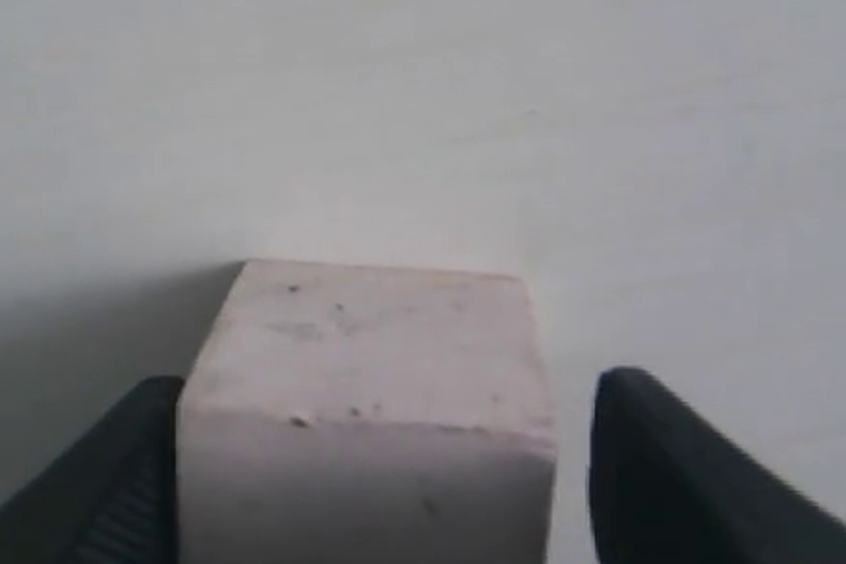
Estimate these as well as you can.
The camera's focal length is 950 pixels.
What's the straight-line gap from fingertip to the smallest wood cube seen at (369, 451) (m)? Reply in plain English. The Euclidean distance from the gripper fingertips to the smallest wood cube seen at (369, 451) is 0.022 m.
